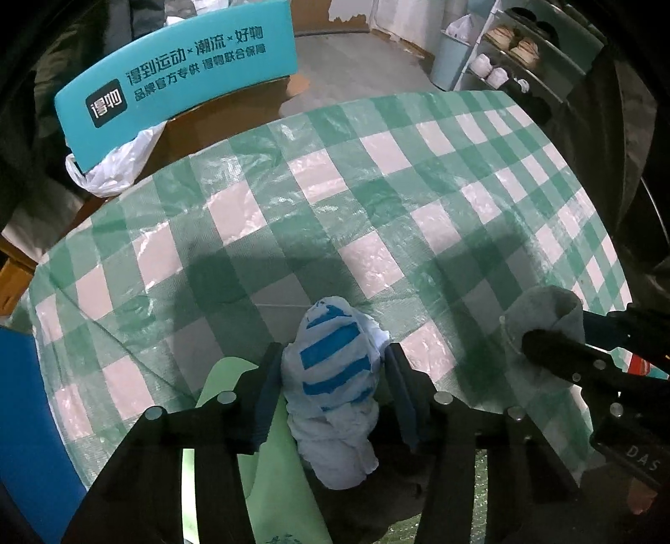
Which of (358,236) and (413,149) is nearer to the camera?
(358,236)

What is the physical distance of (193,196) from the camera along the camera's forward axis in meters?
0.142

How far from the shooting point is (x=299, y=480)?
0.114 metres

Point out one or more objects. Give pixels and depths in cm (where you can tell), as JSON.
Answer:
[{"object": "pale green sheet", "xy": [271, 460], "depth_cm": 11.6}, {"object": "grey knitted sock", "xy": [540, 321], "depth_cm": 9.6}, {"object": "shoe rack", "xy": [514, 54]}, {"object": "counter", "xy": [376, 209], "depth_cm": 16.6}]

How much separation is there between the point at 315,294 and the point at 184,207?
0.102 metres

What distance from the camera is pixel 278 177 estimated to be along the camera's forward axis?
156 mm

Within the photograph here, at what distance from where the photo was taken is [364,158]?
171mm

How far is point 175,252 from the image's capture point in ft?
0.447

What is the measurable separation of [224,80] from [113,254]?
10.85 inches

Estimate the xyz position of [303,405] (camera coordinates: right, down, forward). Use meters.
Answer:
(-0.012, 0.050, 0.096)

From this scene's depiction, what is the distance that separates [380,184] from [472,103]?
0.183 metres

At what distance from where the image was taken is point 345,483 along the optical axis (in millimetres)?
92

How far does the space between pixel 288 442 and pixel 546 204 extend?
1.031 ft

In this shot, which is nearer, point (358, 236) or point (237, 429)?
point (237, 429)

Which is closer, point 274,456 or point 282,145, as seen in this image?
point 274,456

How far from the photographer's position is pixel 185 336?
0.128 metres

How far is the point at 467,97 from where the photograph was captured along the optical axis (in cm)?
20.3

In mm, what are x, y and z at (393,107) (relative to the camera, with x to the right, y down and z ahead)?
(52, -151, 180)
